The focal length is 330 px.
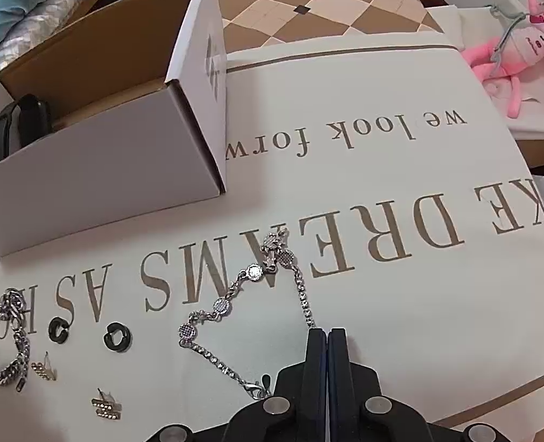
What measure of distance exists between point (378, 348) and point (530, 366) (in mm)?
75

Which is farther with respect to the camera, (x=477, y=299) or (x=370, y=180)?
(x=370, y=180)

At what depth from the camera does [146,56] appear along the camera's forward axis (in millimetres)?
203

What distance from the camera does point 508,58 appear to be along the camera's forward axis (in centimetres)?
50.8

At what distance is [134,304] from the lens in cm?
14.6

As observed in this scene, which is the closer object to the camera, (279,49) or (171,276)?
(171,276)

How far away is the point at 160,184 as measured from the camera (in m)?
0.15

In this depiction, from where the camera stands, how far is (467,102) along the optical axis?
177mm

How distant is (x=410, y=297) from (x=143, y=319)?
12.1 centimetres

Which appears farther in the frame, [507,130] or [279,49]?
[279,49]

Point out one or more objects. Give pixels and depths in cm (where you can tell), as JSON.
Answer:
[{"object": "pink plush toy", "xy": [527, 45], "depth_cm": 46.6}, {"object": "thin silver chain", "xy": [242, 281]}, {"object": "white cardboard box", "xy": [112, 157], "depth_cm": 12.6}, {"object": "cloth", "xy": [436, 297], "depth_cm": 12.7}, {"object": "black strap", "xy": [13, 128]}]

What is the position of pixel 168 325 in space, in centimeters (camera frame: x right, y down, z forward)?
(-4.8, 4.5, 14.0)

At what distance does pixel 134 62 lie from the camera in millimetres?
205

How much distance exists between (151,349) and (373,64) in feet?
0.70

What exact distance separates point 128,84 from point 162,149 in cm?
13.5

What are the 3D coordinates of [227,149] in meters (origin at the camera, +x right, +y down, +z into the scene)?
(-0.025, -0.039, 0.180)

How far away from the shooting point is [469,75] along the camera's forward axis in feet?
0.62

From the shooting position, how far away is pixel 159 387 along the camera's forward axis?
12.7 centimetres
